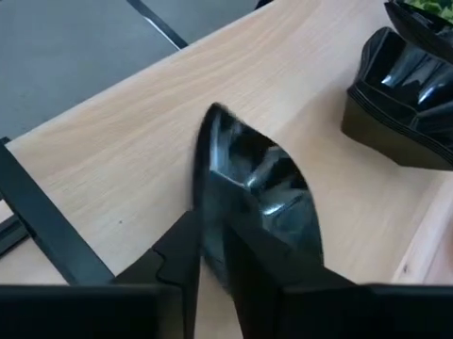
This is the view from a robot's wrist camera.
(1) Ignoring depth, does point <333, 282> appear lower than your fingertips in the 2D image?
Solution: yes
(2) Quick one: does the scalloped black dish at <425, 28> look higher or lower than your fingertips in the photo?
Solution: higher
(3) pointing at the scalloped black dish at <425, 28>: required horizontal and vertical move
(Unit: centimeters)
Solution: right by 19.8 centimetres and up by 8.3 centimetres
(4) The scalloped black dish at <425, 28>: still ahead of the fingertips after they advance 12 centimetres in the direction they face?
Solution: yes
